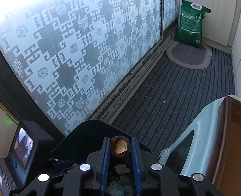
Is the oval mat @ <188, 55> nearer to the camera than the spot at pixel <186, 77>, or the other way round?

the spot at pixel <186, 77>

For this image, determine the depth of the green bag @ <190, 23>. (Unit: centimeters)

97.2 cm

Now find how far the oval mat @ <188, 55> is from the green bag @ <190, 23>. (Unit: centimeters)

31.4 cm

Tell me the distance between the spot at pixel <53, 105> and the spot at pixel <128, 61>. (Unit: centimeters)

41.0 cm

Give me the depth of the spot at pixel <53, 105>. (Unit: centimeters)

35.4 cm

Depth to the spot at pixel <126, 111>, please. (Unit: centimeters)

70.1 cm

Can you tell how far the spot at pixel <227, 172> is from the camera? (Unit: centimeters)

9.6 cm

